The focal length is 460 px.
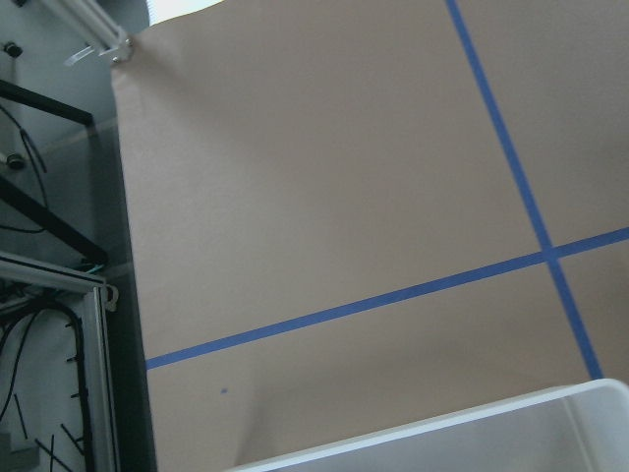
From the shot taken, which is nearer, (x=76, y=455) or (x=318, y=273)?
(x=318, y=273)

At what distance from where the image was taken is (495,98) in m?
0.45

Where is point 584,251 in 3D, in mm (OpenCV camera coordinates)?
(232, 11, 393)

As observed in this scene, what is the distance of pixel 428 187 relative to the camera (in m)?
0.44

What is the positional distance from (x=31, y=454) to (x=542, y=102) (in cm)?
149.9

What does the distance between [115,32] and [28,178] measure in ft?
4.57

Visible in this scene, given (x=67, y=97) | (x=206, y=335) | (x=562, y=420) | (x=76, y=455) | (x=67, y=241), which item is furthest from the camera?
(x=67, y=97)

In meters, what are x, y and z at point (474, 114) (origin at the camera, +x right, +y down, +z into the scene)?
(0.155, -0.121, 0.446)

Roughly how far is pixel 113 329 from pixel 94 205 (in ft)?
1.45

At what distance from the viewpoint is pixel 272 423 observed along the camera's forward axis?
1.376 ft

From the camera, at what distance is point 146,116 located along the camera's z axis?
53.7 centimetres

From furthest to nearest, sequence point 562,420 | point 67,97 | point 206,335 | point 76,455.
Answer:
point 67,97, point 76,455, point 206,335, point 562,420

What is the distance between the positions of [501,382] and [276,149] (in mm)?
310

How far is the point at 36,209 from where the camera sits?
127.3 cm

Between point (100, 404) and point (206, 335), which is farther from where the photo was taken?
point (100, 404)

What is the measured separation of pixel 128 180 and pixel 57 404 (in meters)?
1.07

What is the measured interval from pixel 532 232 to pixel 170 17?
0.49m

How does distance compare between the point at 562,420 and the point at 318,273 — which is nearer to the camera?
the point at 562,420

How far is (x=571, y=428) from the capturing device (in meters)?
0.36

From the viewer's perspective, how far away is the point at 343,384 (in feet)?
1.36

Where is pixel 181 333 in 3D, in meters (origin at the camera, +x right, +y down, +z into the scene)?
(-0.135, 0.096, 0.461)

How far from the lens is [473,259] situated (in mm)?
413

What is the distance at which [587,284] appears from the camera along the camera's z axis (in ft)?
1.27
